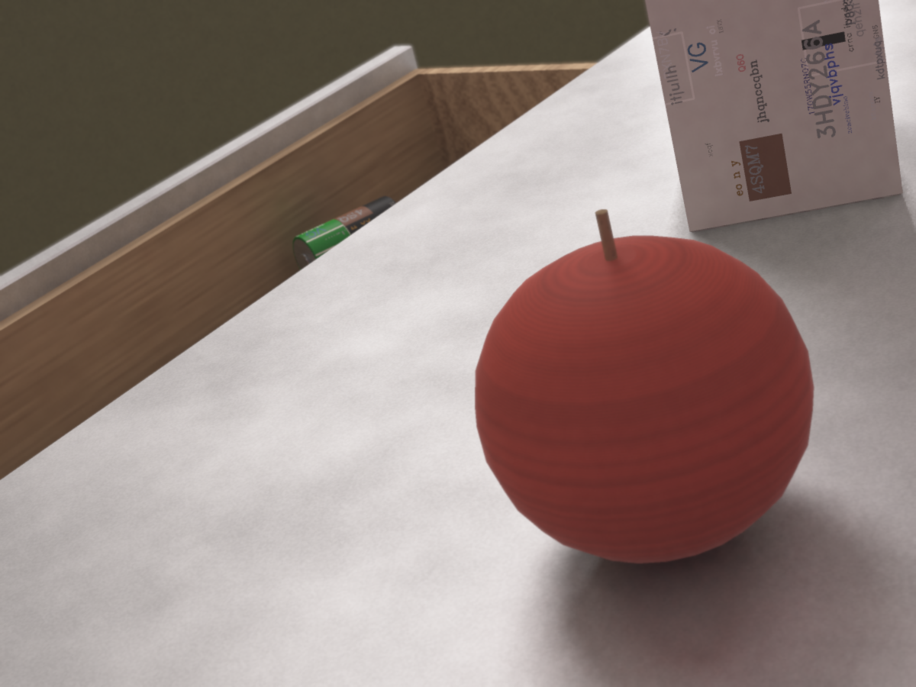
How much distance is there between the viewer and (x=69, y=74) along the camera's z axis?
3.377 meters

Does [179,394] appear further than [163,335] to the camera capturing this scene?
No

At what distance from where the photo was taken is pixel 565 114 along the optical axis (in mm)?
597

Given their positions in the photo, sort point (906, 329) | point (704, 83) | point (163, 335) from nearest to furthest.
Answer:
point (906, 329), point (704, 83), point (163, 335)

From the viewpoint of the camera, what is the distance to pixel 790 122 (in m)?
0.446

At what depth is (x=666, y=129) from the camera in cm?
55.4

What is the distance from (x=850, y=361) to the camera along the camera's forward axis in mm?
374

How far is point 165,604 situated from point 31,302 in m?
0.308

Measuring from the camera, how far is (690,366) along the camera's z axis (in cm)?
28.3

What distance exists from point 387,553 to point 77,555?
0.282 ft

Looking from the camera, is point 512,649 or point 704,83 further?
point 704,83

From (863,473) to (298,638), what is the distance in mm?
127

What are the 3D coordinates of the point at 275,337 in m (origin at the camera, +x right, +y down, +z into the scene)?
(-0.057, -0.002, 0.472)

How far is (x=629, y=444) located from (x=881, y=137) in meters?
0.202

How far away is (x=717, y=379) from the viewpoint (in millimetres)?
284

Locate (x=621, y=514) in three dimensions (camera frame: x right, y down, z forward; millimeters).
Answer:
(31, 33, 291)

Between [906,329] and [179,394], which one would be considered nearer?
[906,329]

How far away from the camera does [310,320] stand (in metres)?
0.477

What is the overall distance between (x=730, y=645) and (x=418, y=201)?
289 millimetres

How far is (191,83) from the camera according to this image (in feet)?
11.285

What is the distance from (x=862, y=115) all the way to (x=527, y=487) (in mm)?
201

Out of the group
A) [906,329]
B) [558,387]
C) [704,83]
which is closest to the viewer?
[558,387]

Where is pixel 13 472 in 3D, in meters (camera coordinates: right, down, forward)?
(-0.126, 0.037, 0.432)
